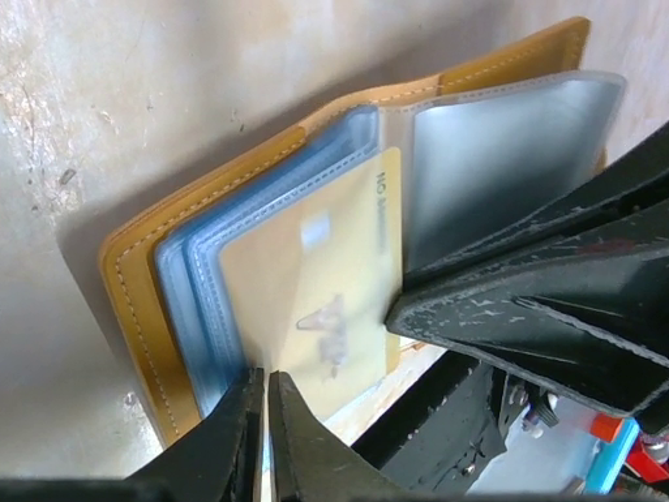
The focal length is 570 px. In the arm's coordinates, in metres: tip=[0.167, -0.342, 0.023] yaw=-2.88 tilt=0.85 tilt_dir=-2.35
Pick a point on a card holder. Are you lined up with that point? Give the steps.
Card holder: pixel (541, 55)
Spot straight below the gripper: (231, 368)
Error right in the image: about 0.095 m
Error up in the image: about 0.077 m
Image right, in the arm's axes = (cos(yaw), sin(yaw)) = (cos(-2.88), sin(-2.88)) = (-0.966, -0.259)
Image up, in the arm's axes = (-sin(yaw), cos(yaw)) = (0.259, -0.966)
Move = error right * image right + error up * image up = 0.095 * (-0.966, -0.259) + 0.077 * (0.259, -0.966) = (-0.072, -0.099) m
Target = tip + move = (0.167, -0.342) + (-0.072, -0.099) = (0.095, -0.441) m
Distance to move = sqrt((-0.072)^2 + (-0.099)^2) = 0.122 m
Lined up (within 0.02 m)? 0.122 >= 0.02, so no
